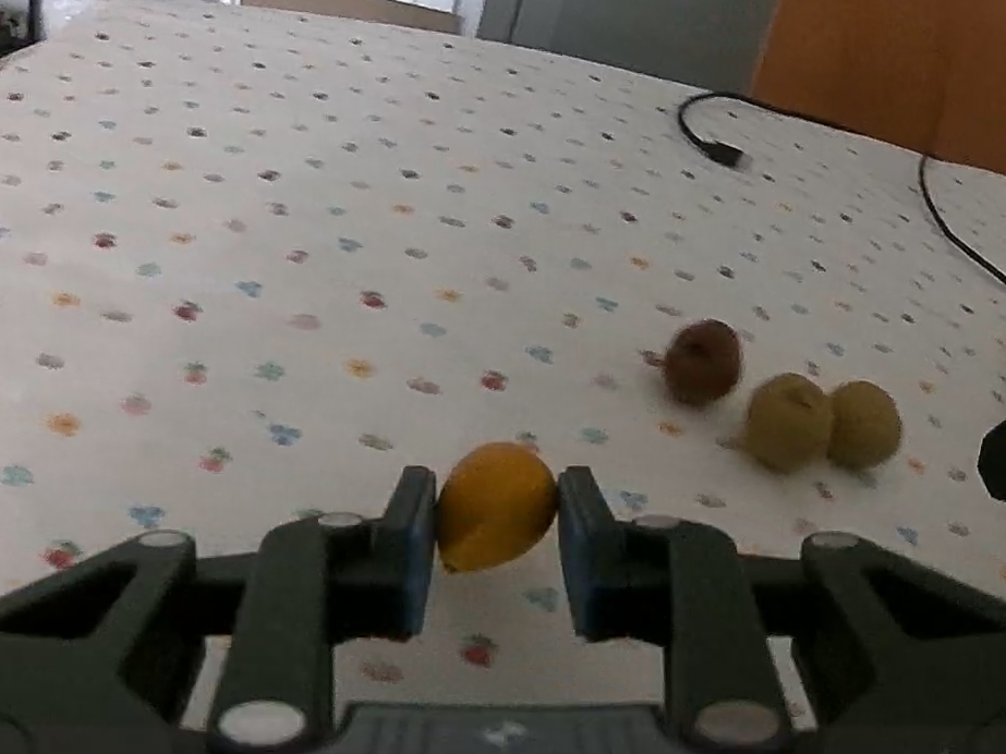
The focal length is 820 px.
In a mirrored copy of this image, which would be further left, the olive-brown fruit @ (864, 414) or the orange fruit @ (500, 493)?
=> The olive-brown fruit.
In a horizontally mirrored copy of this shot, the olive-brown fruit @ (864, 414) sits on which side of the brownish fruit @ (701, 371), right or left?
=> Left.
Sweeping the gripper from the image's right edge toward its left edge, which object does it meet first, the brownish fruit @ (701, 371) or the orange fruit @ (500, 493)?
=> The brownish fruit.
Would cropping away the left half of this picture keep the part of the matt dotted white cloth @ (210, 271) in view?
=> No.
Assuming the olive-brown fruit @ (864, 414) and the orange fruit @ (500, 493) were identical in real size, which would cover more pixels, the olive-brown fruit @ (864, 414) or the orange fruit @ (500, 493)?
=> The orange fruit.
